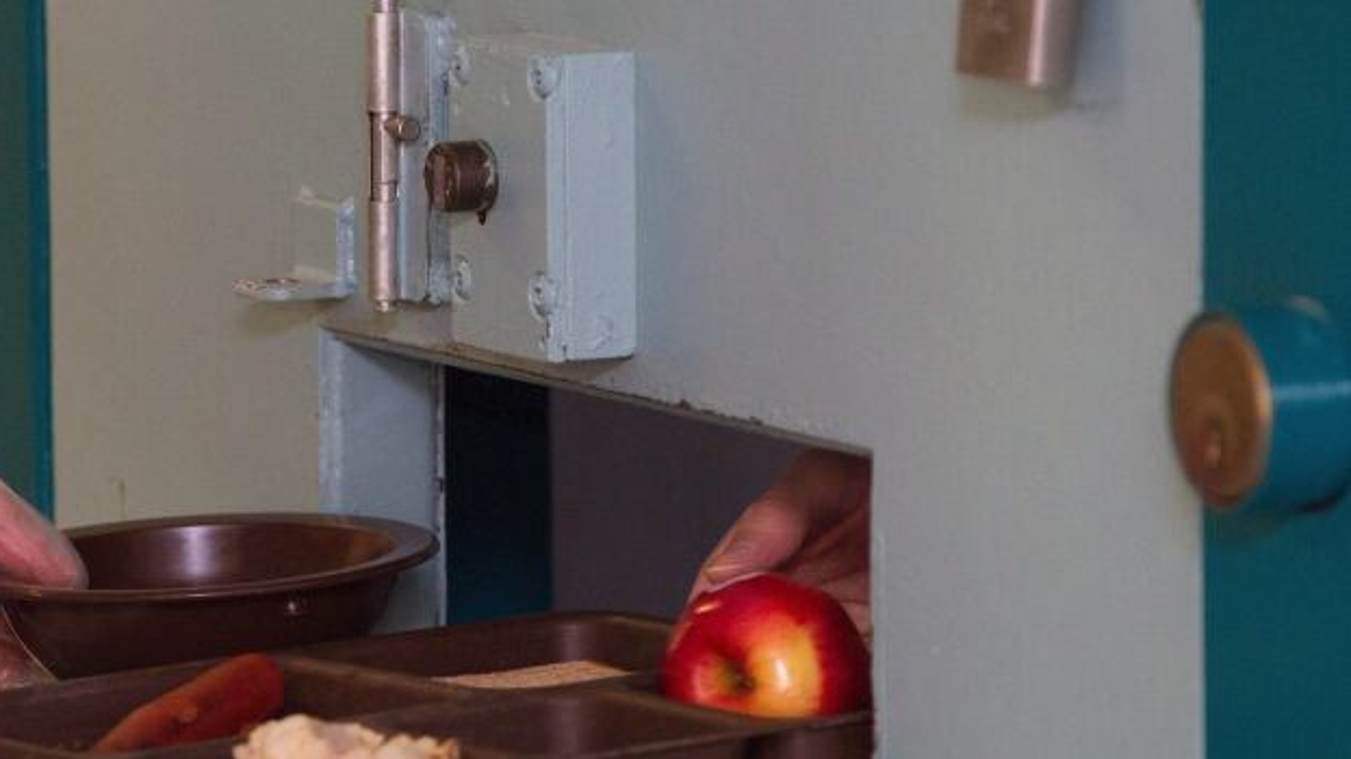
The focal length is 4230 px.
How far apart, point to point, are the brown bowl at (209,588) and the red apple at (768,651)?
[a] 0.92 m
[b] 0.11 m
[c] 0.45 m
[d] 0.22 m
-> d
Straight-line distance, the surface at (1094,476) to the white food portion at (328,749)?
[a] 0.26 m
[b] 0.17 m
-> a
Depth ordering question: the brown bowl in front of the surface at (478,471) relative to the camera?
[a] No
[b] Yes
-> b
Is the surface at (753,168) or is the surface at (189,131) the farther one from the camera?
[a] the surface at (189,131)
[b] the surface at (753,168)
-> a
